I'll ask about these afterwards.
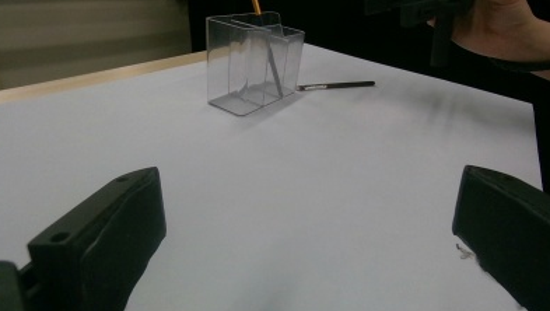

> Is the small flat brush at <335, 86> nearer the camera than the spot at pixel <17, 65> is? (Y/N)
Y
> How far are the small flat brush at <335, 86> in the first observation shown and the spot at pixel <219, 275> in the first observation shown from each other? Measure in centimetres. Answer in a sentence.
Going straight from the small flat brush at <335, 86> in the first observation shown to the spot at pixel <219, 275> in the first observation shown covers 37.1 centimetres.
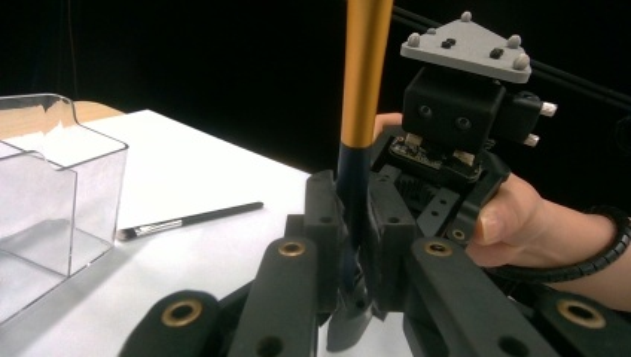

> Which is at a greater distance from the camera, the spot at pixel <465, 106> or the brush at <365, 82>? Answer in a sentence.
Of the two, the spot at pixel <465, 106> and the brush at <365, 82>, the farther is the spot at pixel <465, 106>.
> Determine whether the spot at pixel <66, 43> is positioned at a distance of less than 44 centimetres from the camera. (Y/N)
N
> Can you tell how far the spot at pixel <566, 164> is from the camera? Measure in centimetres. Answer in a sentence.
Relative to the camera, the spot at pixel <566, 164> sits at a depth of 73.9 centimetres.
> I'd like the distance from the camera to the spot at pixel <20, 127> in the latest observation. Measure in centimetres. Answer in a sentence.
As far as I can tell, the spot at pixel <20, 127> in the latest observation is 19.5 centimetres from the camera.
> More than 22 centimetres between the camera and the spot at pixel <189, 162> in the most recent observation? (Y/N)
Y
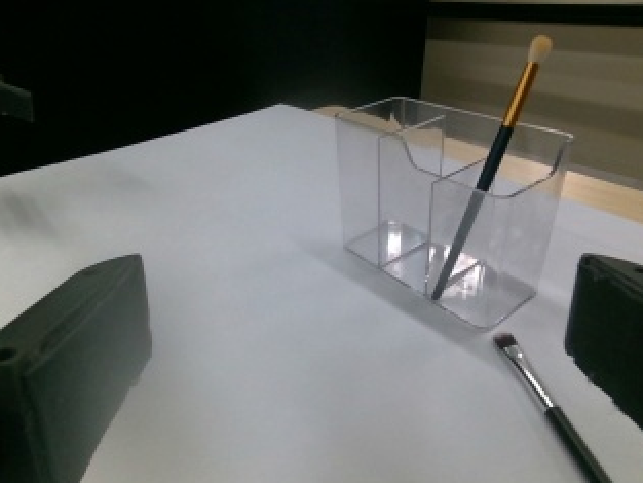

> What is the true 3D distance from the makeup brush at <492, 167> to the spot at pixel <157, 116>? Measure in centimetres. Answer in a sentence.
Between the makeup brush at <492, 167> and the spot at pixel <157, 116>, the distance is 76.5 centimetres.
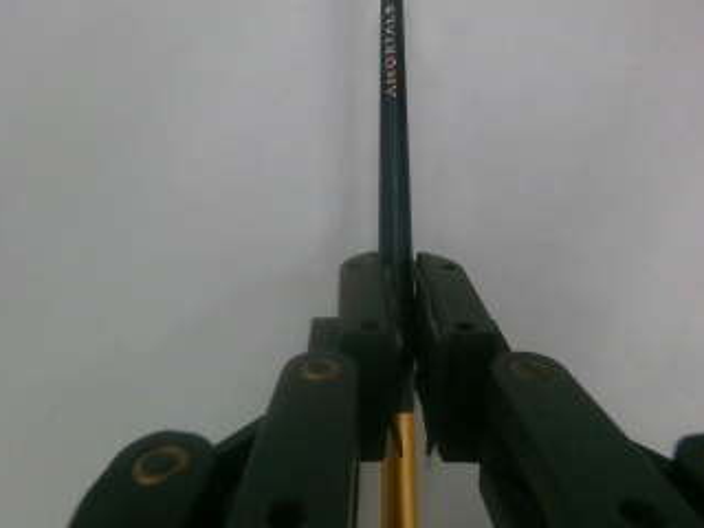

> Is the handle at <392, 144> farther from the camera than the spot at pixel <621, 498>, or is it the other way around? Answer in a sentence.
Of the two, the handle at <392, 144> and the spot at pixel <621, 498>, the farther is the handle at <392, 144>.
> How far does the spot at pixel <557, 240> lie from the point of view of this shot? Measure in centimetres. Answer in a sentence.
Seen from the camera, the spot at pixel <557, 240> lies at a depth of 12.9 centimetres.
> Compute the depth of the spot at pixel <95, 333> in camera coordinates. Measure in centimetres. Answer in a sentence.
The z-distance from the camera to the spot at pixel <95, 333> is 11.6 centimetres.
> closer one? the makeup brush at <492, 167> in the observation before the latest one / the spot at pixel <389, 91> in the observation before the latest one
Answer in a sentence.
Of the two, the makeup brush at <492, 167> in the observation before the latest one and the spot at pixel <389, 91> in the observation before the latest one, the one nearest the camera is the makeup brush at <492, 167> in the observation before the latest one.
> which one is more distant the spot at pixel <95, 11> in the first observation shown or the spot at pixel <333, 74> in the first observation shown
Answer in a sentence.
Ranking the spot at pixel <95, 11> in the first observation shown and the spot at pixel <333, 74> in the first observation shown by depth, the farther comes out as the spot at pixel <95, 11> in the first observation shown.
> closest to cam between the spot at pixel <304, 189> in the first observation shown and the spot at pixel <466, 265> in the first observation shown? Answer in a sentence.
Looking at the spot at pixel <304, 189> in the first observation shown and the spot at pixel <466, 265> in the first observation shown, the camera sits closer to the spot at pixel <466, 265> in the first observation shown.
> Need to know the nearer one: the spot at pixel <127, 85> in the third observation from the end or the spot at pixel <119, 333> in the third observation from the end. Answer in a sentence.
Weighing the spot at pixel <127, 85> in the third observation from the end against the spot at pixel <119, 333> in the third observation from the end for camera distance, the nearer is the spot at pixel <119, 333> in the third observation from the end.
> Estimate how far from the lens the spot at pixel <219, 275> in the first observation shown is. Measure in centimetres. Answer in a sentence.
In camera coordinates, the spot at pixel <219, 275> in the first observation shown has a depth of 18.4 centimetres.
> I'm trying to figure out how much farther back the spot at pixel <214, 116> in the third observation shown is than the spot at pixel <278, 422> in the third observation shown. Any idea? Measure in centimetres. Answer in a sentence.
The camera's distance to the spot at pixel <214, 116> in the third observation shown is greater than its distance to the spot at pixel <278, 422> in the third observation shown by 72.0 centimetres.
